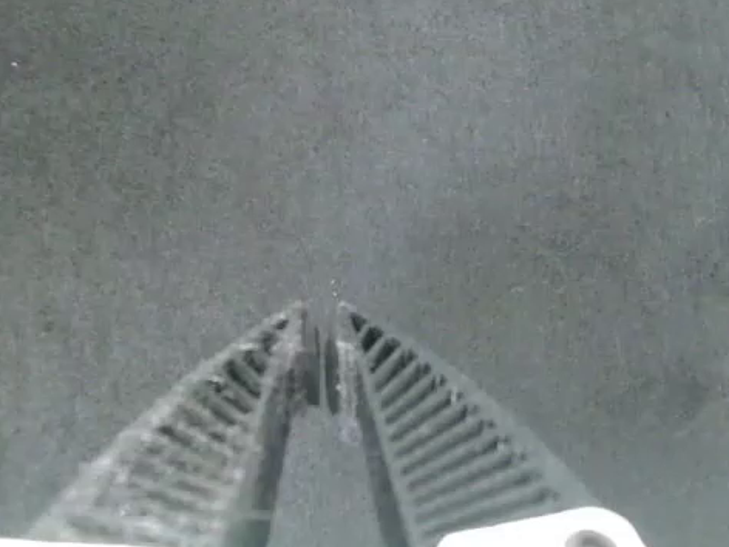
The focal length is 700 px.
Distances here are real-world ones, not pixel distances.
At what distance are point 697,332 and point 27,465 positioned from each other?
7.31 inches

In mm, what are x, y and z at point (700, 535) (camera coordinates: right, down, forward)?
(96, 74, 204)

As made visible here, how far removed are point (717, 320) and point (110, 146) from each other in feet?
0.589

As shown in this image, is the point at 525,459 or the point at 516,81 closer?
the point at 525,459

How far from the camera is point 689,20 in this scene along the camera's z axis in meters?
0.213

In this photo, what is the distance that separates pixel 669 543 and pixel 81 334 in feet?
0.559

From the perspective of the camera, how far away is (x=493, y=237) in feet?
0.653

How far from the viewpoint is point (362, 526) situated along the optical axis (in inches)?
7.43

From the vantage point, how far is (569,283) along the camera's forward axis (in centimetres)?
20.2

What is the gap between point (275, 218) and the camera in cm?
19.0

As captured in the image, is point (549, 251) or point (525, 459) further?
point (549, 251)

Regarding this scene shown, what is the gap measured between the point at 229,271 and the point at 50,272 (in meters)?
0.044

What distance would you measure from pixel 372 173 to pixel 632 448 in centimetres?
10.7

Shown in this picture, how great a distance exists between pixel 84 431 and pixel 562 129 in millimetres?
155

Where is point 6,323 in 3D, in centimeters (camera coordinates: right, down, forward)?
(-8.9, 1.2, 17.7)

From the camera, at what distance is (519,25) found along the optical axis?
0.670 feet

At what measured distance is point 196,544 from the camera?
3.28 inches

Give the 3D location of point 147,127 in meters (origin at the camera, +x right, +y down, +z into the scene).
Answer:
(-0.058, -0.039, 0.185)

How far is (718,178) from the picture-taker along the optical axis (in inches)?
8.33

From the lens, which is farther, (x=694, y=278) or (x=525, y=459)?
(x=694, y=278)

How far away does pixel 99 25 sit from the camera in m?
0.185

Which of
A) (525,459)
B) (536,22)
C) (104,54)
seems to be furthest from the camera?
(536,22)

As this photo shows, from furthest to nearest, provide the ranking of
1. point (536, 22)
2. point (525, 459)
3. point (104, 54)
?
point (536, 22) → point (104, 54) → point (525, 459)
